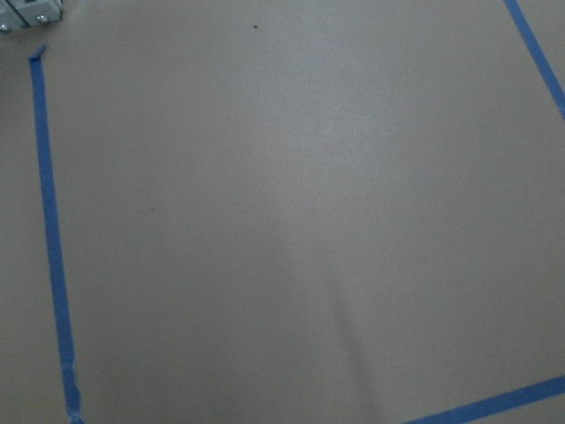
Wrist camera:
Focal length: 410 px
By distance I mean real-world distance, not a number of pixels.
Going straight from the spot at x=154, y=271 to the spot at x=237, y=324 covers 0.070 metres.
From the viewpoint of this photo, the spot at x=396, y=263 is 0.286 metres away.
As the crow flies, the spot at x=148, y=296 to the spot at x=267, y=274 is 0.084 metres.
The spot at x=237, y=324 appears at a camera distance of 0.278 metres.
